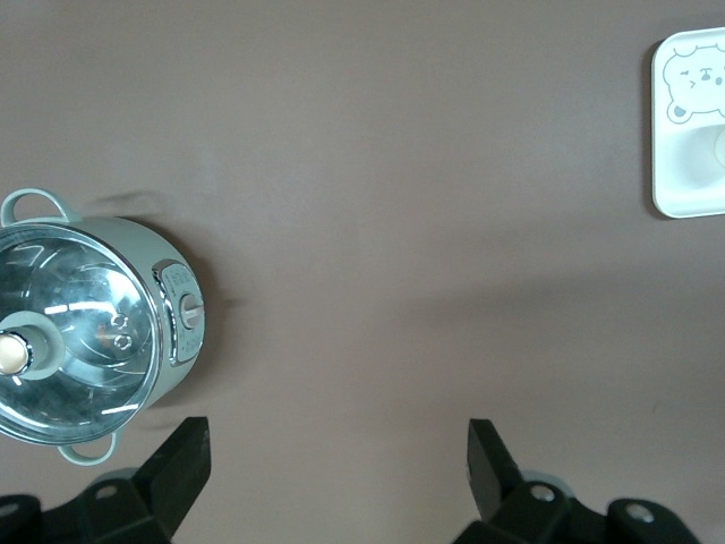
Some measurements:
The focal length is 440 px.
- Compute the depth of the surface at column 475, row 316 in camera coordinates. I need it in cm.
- The distance between the lens and the surface at column 475, row 316 is 58 cm.
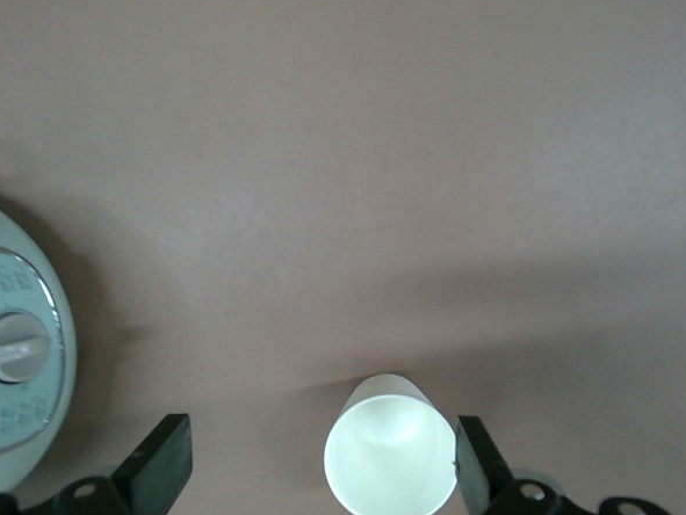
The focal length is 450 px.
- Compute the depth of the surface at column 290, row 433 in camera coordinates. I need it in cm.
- The distance between the lens and the surface at column 290, row 433 is 34 cm.
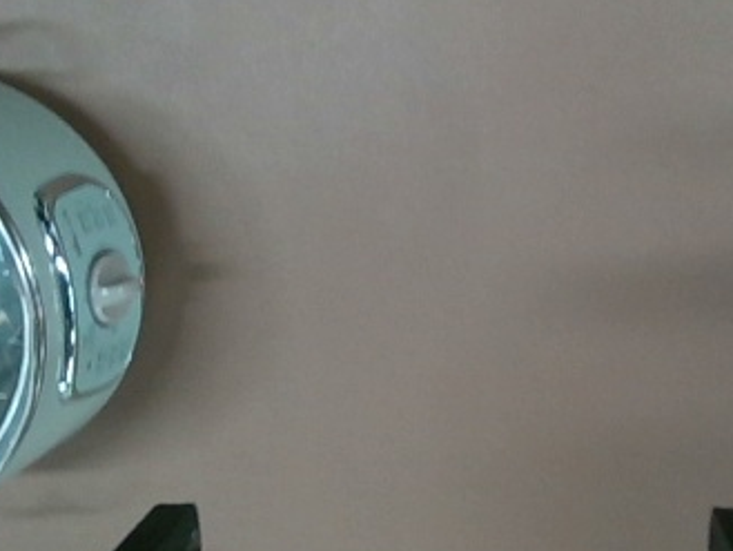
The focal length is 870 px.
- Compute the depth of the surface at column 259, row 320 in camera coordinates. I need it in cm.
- The distance between the lens and the surface at column 259, row 320 is 58 cm.
